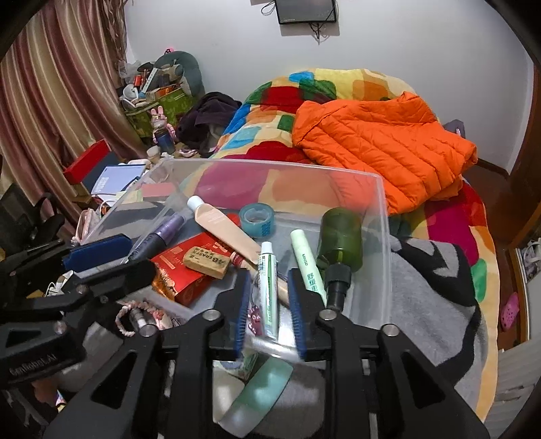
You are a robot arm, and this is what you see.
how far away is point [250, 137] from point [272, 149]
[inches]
I'd say 5.1 in.
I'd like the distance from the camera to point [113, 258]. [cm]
Estimated at 12.7 cm.
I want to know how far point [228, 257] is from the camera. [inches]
Looks like 7.6 in.
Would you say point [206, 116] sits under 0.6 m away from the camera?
No
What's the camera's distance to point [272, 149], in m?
It's 0.490 m away.
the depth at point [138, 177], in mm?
720 mm from the camera.
